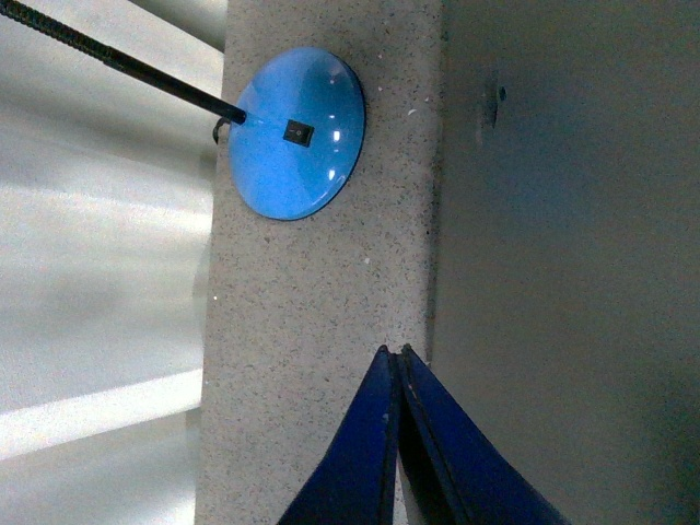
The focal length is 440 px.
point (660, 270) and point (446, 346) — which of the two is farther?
point (446, 346)

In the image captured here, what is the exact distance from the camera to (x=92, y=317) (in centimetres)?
36.3

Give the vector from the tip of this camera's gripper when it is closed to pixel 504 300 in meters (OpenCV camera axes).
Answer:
(0.080, -0.003, 0.148)

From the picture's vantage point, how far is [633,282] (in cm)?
21.3

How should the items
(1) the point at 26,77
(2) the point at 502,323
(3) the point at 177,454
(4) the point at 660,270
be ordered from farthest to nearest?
(3) the point at 177,454 > (1) the point at 26,77 > (2) the point at 502,323 > (4) the point at 660,270

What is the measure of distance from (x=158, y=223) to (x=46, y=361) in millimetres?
136

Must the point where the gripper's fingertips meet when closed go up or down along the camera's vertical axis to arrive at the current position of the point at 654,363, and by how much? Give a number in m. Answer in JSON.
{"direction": "down", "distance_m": 0.024}

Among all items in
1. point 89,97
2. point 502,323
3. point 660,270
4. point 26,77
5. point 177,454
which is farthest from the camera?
point 177,454

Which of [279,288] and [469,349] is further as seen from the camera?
[279,288]

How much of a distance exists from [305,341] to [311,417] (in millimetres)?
58

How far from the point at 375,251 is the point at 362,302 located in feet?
0.12

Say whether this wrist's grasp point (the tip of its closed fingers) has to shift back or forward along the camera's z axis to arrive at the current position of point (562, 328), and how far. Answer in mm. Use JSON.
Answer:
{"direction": "forward", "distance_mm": 129}

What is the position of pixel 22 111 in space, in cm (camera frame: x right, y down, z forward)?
(-26.0, -12.5, 34.2)

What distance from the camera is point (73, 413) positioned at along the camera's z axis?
12.46 inches

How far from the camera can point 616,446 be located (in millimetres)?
217

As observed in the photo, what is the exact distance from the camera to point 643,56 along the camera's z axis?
21.3 centimetres

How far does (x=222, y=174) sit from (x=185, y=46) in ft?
0.39

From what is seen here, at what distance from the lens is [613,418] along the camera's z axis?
0.22 meters

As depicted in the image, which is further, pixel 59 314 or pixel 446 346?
pixel 59 314

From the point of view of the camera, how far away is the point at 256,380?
0.37 meters

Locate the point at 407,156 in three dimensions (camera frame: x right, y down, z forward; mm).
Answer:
(39, -77, 299)

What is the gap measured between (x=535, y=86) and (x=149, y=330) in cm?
35.8

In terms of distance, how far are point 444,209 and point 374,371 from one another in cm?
20.3

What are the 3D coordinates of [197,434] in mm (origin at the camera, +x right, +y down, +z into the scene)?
(-157, 170, 445)

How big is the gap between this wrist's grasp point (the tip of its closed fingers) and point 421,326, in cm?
19.0

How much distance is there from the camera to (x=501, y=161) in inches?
9.98

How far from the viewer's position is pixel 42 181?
0.976 feet
